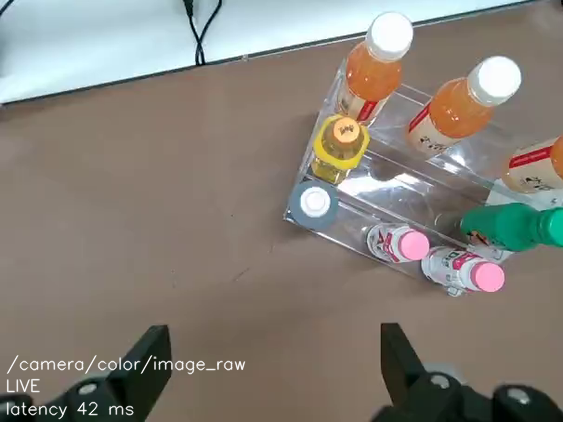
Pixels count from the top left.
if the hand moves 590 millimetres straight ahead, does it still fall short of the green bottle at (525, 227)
no
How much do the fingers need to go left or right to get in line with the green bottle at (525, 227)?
285 millimetres right
